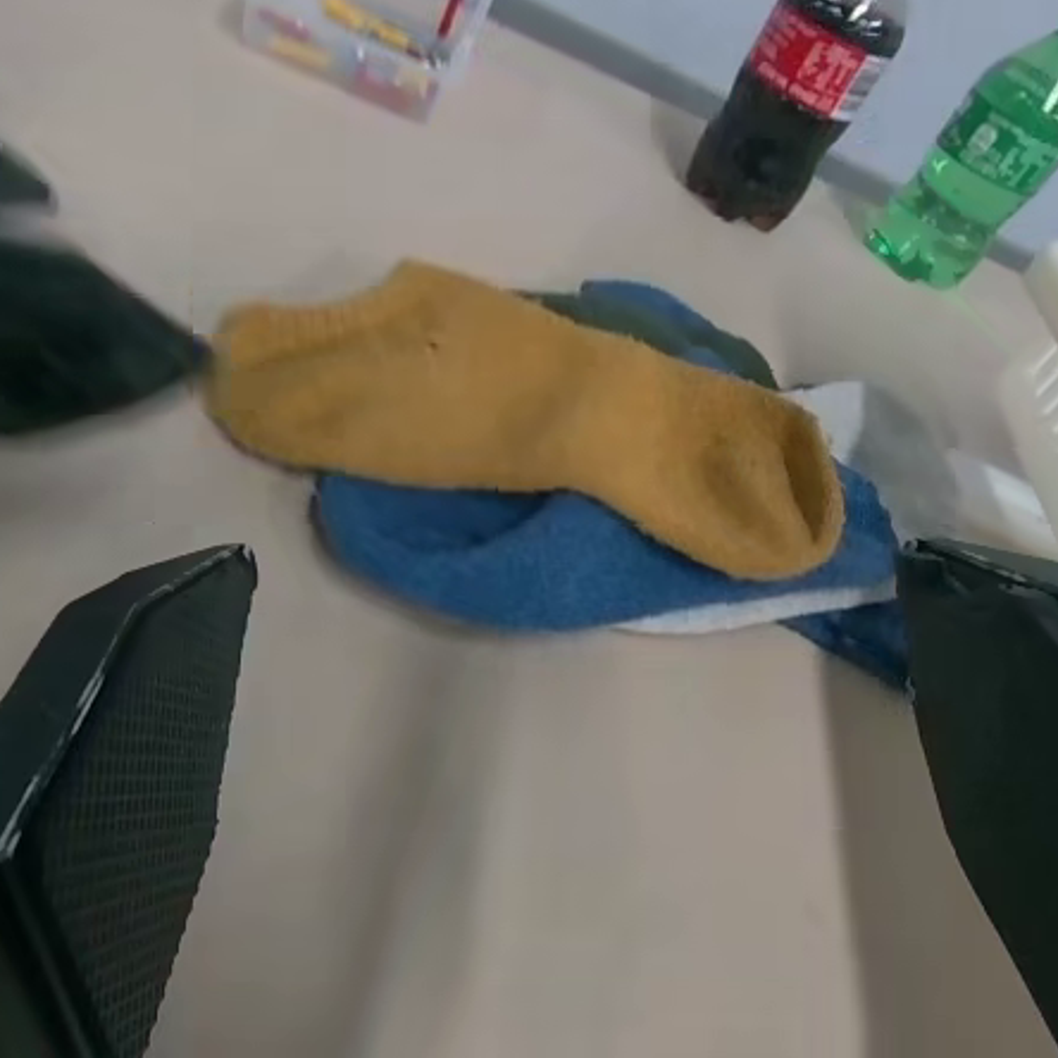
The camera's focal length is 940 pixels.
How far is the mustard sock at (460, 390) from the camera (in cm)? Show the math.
Actual size ≈ 16.8 cm
Edges: (221, 330), (838, 485)
Size in pixels = √((838 − 221)² + (485 − 330)²) = 636 px
Depth = focal length × actual size / size in pixels = 940 × 16.8 / 636 = 24.8 cm
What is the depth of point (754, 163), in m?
0.448
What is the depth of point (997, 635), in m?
0.079
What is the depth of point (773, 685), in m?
0.247
